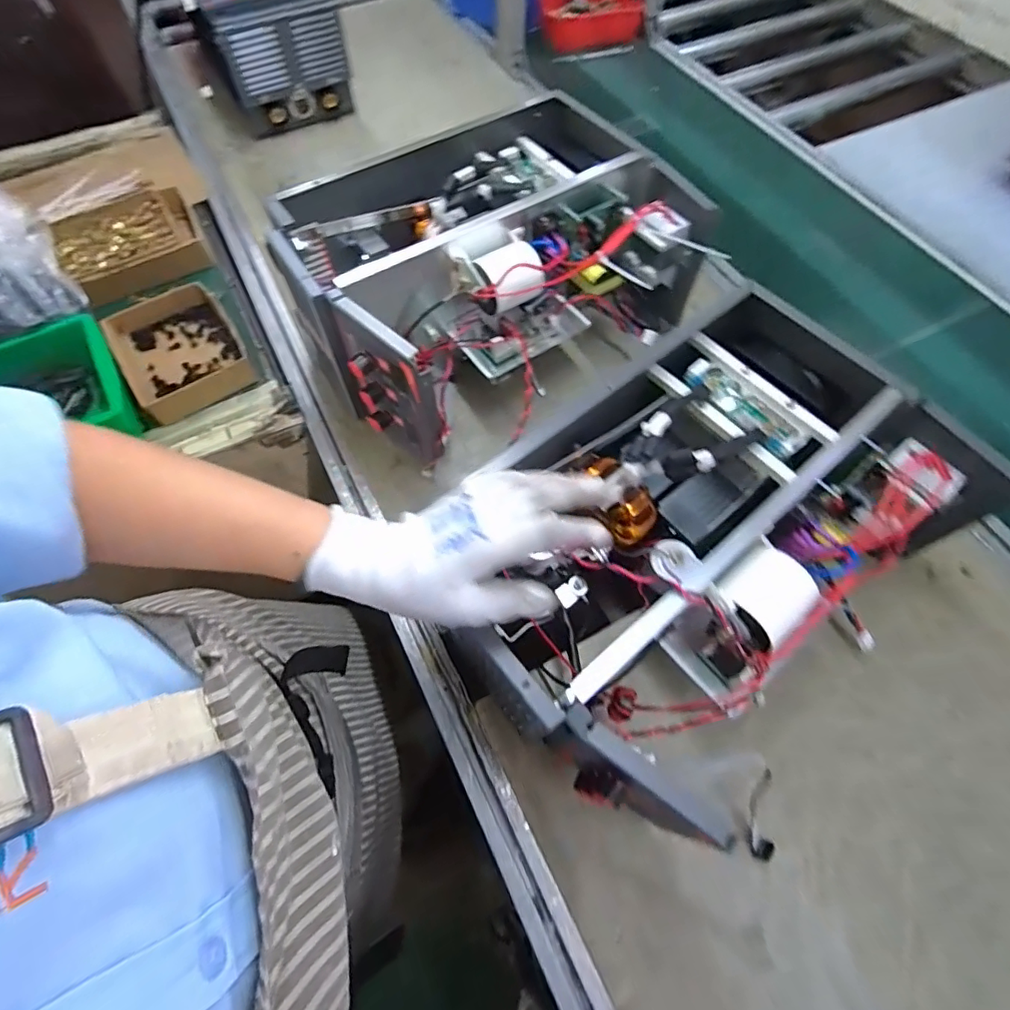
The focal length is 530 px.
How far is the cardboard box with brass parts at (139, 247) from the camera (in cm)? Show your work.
Opposite edges: (65, 271), (192, 224)
True size ≈ 20.0 cm
Size in the image = sqrt((192 - 65)^2 + (271 - 224)^2) = 135 px
Distance = focal length * true size / size in the image = 530 * 20.0 / 135 = 78.5 cm
